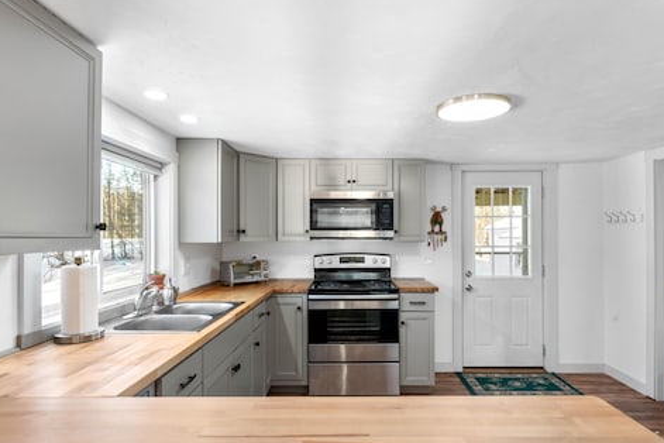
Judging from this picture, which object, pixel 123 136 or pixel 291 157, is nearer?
pixel 123 136

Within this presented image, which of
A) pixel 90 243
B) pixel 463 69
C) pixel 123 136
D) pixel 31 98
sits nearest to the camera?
pixel 31 98

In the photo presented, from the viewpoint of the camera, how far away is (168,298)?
2.55 metres

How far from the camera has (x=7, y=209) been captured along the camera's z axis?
3.65ft

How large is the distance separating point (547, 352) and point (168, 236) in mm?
3634

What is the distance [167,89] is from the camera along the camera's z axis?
2048 mm

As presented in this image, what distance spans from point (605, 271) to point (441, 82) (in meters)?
3.11

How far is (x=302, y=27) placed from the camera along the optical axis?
4.60 feet

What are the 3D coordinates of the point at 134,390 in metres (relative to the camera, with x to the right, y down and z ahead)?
(-0.62, 0.53, 1.26)

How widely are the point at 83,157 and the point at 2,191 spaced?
37 cm

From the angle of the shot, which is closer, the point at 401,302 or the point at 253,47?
the point at 253,47

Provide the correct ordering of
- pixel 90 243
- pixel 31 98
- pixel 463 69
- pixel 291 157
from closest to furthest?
pixel 31 98, pixel 90 243, pixel 463 69, pixel 291 157

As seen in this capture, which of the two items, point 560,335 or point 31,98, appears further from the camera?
point 560,335

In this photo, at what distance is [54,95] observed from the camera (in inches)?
50.6

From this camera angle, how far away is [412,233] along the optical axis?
3726mm

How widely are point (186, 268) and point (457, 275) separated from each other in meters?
2.51

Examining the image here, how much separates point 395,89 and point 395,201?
1.81 metres

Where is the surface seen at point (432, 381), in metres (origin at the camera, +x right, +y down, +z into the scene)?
(0.86, 1.37, 3.37)

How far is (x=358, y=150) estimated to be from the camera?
3.41 meters

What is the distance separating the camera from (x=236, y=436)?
31.5 inches

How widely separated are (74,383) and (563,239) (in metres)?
4.07

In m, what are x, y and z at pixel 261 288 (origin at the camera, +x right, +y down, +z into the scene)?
(-0.60, 0.58, 3.45)

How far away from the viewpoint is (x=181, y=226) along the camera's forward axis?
3.07 metres
